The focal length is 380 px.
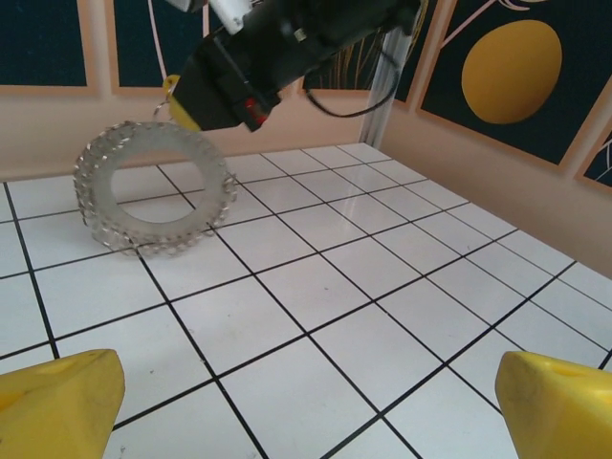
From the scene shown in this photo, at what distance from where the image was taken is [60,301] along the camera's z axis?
0.35 metres

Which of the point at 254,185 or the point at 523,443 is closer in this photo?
the point at 523,443

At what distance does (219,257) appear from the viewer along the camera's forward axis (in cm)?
44.8

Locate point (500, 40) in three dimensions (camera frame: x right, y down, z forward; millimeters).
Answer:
(364, -354, 695)

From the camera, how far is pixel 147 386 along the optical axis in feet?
0.98

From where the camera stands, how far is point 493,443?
1.024 feet

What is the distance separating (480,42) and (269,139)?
17.74 inches

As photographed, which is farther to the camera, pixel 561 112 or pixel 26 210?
pixel 561 112

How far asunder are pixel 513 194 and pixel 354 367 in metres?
0.56

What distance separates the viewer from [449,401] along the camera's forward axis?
338 millimetres

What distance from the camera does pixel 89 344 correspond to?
319 millimetres

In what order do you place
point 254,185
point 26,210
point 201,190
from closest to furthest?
point 26,210
point 201,190
point 254,185

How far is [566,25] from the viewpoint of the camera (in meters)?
0.61

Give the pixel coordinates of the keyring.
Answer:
(153, 196)

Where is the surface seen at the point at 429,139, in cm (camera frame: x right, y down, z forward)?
(28.1, -20.7, 84.3)

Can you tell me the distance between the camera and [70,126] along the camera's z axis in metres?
0.55

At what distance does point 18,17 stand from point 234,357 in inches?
18.96

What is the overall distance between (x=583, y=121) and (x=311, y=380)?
62.7 centimetres
